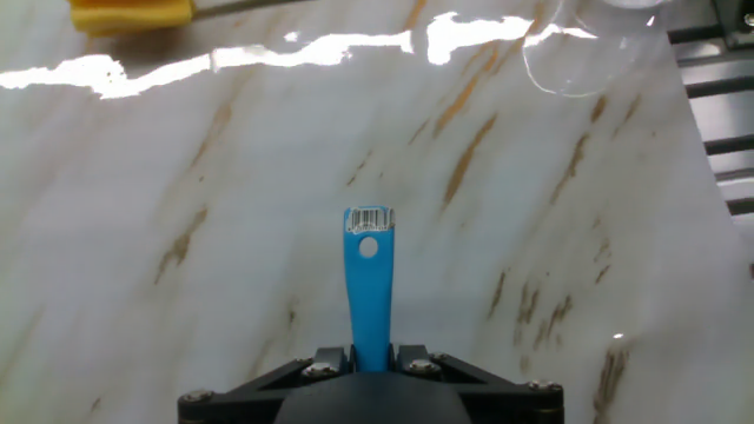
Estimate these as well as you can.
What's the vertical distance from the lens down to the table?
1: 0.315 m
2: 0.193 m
1
